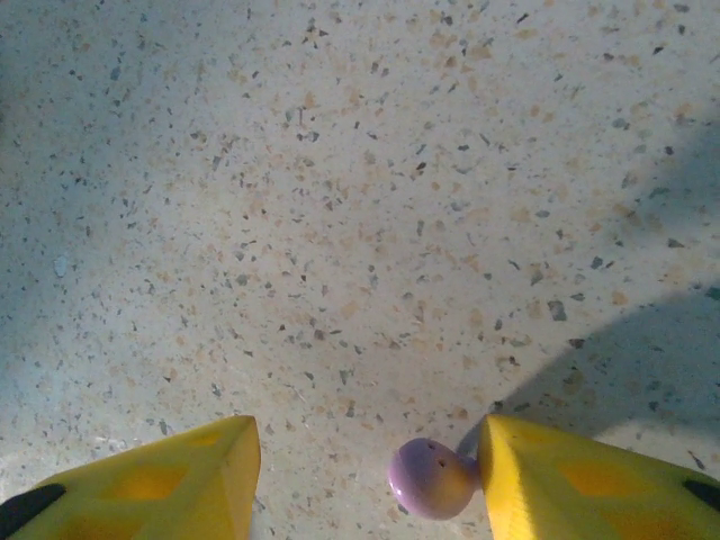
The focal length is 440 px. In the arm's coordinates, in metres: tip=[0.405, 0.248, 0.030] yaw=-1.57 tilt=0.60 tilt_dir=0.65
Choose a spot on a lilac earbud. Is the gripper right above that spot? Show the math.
Lilac earbud: at (433, 480)
Spot straight below the gripper: (395, 413)
Error right in the picture ≈ 0.013 m
Error up in the picture ≈ -0.009 m
Picture right, in the arm's axes = (cos(yaw), sin(yaw)) = (cos(-1.57), sin(-1.57)) = (0.001, -1.000)
Picture up, in the arm's axes = (-sin(yaw), cos(yaw)) = (1.000, 0.001)
Move = error right × picture right + error up × picture up = 0.013 × (0.001, -1.000) + (-0.009) × (1.000, 0.001) = (-0.009, -0.013) m
New position = tip + move = (0.405, 0.248) + (-0.009, -0.013) = (0.396, 0.235) m
Length of the move = √((-0.009)² + (-0.013)²) = 0.016 m
Lined up (within 0.02 m)? 0.016 < 0.02, so yes
